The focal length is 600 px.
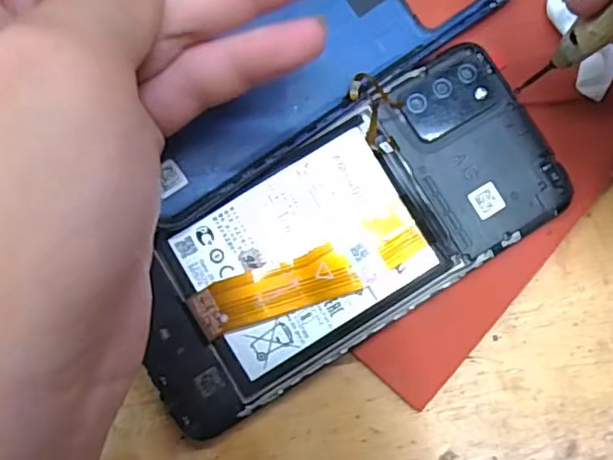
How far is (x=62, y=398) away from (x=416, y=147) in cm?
13.9

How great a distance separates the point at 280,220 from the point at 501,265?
3.14 inches

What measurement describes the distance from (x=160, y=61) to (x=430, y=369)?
0.132 m

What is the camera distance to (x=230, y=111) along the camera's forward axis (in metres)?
0.211

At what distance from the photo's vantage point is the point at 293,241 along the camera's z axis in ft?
0.679

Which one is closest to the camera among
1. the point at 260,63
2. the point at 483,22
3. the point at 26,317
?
the point at 26,317

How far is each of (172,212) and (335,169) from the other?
0.187ft

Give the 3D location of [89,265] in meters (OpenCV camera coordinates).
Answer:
(-0.039, 0.006, 0.111)

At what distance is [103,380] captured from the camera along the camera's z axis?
0.448ft

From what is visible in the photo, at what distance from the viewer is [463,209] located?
20.7cm

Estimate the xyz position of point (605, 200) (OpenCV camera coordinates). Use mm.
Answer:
(113, -11, 221)

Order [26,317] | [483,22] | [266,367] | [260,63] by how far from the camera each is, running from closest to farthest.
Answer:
[26,317]
[260,63]
[266,367]
[483,22]

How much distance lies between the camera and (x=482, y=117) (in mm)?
211

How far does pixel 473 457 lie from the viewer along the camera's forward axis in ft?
0.690

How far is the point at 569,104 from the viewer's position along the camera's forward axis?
0.220 metres

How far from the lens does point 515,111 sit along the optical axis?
8.34 inches

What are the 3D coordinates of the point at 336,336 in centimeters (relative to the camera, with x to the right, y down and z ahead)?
(1.0, 3.6, 20.2)

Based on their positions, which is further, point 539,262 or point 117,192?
point 539,262

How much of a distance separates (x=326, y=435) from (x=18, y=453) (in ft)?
0.373

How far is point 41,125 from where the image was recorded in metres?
0.106

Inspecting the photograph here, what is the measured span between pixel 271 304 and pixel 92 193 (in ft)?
0.321

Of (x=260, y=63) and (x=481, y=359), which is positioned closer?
(x=260, y=63)

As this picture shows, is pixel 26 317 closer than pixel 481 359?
Yes
